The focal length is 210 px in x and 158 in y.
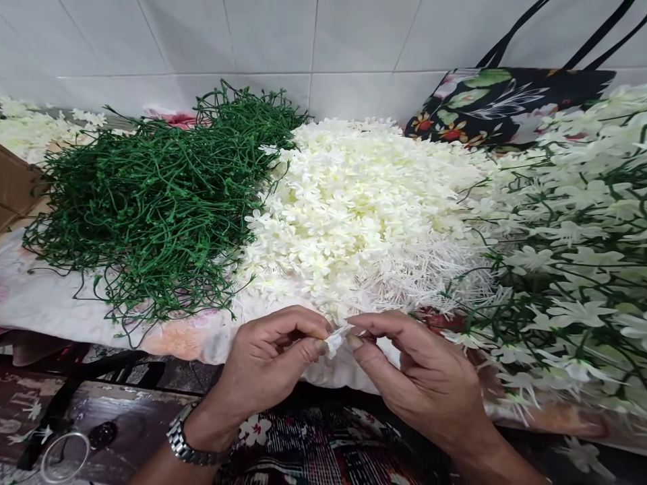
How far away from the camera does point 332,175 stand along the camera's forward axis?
260 mm

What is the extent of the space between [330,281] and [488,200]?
0.246 meters

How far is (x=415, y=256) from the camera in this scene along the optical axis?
27.0cm

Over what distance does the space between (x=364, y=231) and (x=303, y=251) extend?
0.076m

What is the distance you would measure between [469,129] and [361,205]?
31.6 centimetres

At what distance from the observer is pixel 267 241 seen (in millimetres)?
243

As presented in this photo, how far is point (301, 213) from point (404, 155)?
17.4cm

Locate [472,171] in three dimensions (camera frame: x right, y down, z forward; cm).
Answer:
(24.6, -16.2, 43.4)

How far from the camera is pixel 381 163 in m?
0.294

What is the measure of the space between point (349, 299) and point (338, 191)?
16.6cm

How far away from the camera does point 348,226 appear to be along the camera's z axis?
259mm

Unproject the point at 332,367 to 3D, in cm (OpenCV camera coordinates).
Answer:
(0.7, 16.0, 21.3)

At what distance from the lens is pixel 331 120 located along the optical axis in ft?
1.459

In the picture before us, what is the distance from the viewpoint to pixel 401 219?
0.930 feet

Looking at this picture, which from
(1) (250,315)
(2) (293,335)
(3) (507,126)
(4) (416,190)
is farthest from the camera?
(3) (507,126)

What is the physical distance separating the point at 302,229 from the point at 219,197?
11.8 cm

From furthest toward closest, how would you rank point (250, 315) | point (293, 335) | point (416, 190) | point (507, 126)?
point (507, 126) > point (416, 190) > point (250, 315) > point (293, 335)

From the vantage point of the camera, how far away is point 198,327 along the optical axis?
213mm

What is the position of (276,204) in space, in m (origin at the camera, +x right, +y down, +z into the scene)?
(-0.056, -0.059, 0.248)

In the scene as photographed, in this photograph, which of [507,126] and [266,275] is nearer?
[266,275]

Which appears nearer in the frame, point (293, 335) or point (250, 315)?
point (293, 335)

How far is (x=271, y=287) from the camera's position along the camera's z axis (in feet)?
0.788
